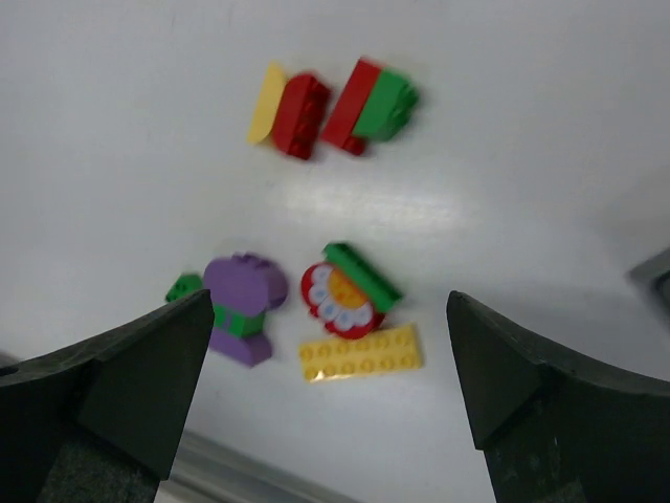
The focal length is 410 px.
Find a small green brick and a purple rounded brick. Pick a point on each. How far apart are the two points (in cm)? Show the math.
Small green brick: pixel (394, 96), depth ≈ 27.4 cm
Purple rounded brick: pixel (245, 283), depth ≈ 32.1 cm
Difference in the image plane ≈ 16.9 cm
Depth difference = 32.1 − 27.4 = 4.7 cm
Total distance = √(difference in the image plane² + depth difference²) = √(16.9² + 4.7²) = 17.5 cm
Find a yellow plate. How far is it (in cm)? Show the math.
Position in the image: (273, 86)
Edge pixels: (255, 142), (279, 67)
Size in pixels = √((279 − 255)² + (142 − 67)²) = 79 px
Actual size ≈ 5.8 cm
Distance = focal length × actual size / size in pixels = 410 × 5.8 / 79 = 30.1 cm
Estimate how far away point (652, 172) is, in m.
0.248
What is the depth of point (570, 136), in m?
0.264
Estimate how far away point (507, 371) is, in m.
0.095
